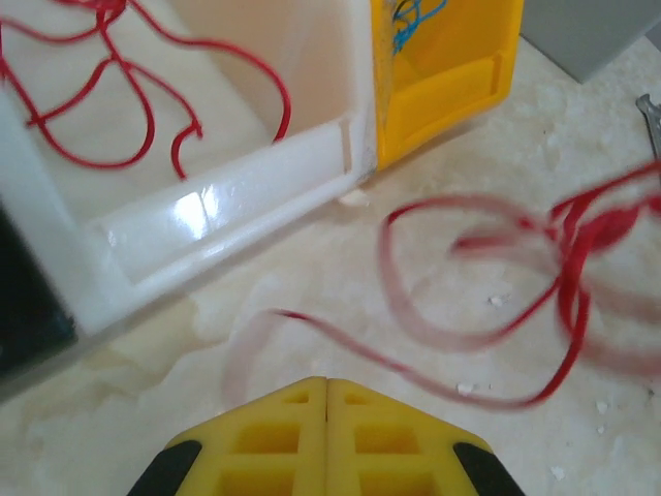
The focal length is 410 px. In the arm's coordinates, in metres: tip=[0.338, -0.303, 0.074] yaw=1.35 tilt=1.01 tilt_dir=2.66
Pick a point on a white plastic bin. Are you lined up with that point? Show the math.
White plastic bin: at (118, 237)
Spot straight below the gripper: (262, 424)
Offset right in the picture: about -0.054 m
Offset up in the picture: about 0.038 m
Picture right, in the arm's axes = (cos(yaw), sin(yaw)) = (cos(1.35), sin(1.35)) = (0.219, 0.976)
Picture up, in the arm's axes = (-sin(yaw), cos(yaw)) = (-0.976, 0.219)
Move = offset right * picture right + offset up * picture up = -0.054 * (0.219, 0.976) + 0.038 * (-0.976, 0.219) = (-0.049, -0.044) m
New position = tip + move = (0.338, -0.303) + (-0.049, -0.044) = (0.289, -0.347) m
Distance to move = sqrt((-0.049)^2 + (-0.044)^2) = 0.066 m
Lined up (within 0.02 m)? 0.066 >= 0.02, so no
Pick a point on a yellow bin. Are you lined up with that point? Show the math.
Yellow bin: at (450, 72)
Spot straight below the gripper: (262, 424)
Offset right in the picture: about 0.066 m
Offset up in the picture: about 0.154 m
Picture right, in the arm's axes = (cos(yaw), sin(yaw)) = (cos(1.35), sin(1.35)) = (0.219, 0.976)
Picture up, in the arm's axes = (-sin(yaw), cos(yaw)) = (-0.976, 0.219)
Move = offset right * picture right + offset up * picture up = 0.066 * (0.219, 0.976) + 0.154 * (-0.976, 0.219) = (-0.136, 0.098) m
New position = tip + move = (0.338, -0.303) + (-0.136, 0.098) = (0.202, -0.205) m
Distance to move = sqrt((-0.136)^2 + 0.098^2) = 0.168 m
Lined up (within 0.02 m)? 0.168 >= 0.02, so no
